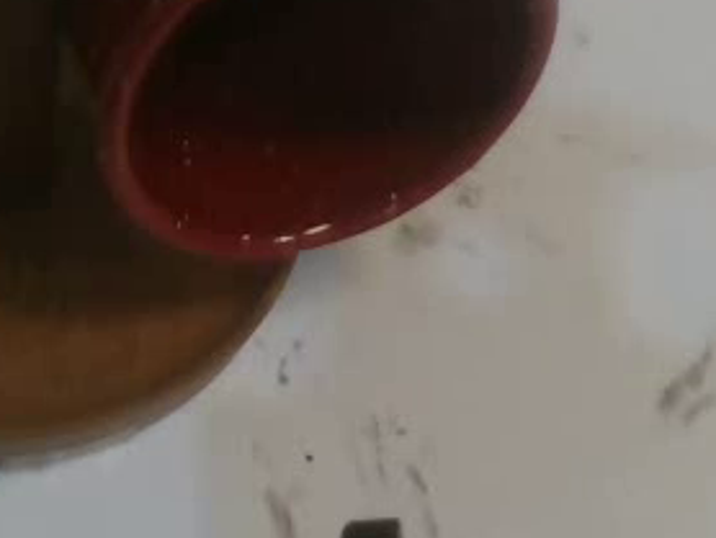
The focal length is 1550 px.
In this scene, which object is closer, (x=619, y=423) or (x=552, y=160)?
(x=619, y=423)

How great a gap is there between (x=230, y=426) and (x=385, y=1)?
0.352 feet

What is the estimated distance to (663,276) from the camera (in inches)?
16.52

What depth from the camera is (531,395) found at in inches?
15.33

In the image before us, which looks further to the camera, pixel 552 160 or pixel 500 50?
pixel 552 160

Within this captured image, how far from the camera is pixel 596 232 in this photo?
0.42 meters

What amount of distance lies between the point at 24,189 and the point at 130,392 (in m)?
0.05

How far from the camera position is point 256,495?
0.36 metres

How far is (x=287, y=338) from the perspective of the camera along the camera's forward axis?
384mm

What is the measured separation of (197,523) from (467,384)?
0.254ft

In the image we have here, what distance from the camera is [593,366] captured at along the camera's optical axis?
1.304ft

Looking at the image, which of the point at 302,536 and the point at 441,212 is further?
the point at 441,212

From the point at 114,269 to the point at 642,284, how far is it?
0.14m

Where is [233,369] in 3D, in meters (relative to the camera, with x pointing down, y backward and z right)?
(0.024, -0.377, -0.030)

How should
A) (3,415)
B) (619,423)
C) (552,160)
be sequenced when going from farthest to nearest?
(552,160), (619,423), (3,415)

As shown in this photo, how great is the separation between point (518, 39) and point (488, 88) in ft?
0.06

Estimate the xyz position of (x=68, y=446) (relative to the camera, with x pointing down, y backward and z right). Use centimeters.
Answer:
(4.0, -35.1, -6.4)

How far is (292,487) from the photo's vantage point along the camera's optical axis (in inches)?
14.24

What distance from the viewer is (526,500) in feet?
1.22

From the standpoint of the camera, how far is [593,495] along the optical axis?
37.6 cm

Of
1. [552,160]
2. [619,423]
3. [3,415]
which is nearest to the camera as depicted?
[3,415]

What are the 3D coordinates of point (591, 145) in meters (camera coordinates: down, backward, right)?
(-0.035, -0.441, 0.066)

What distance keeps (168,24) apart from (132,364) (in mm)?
99
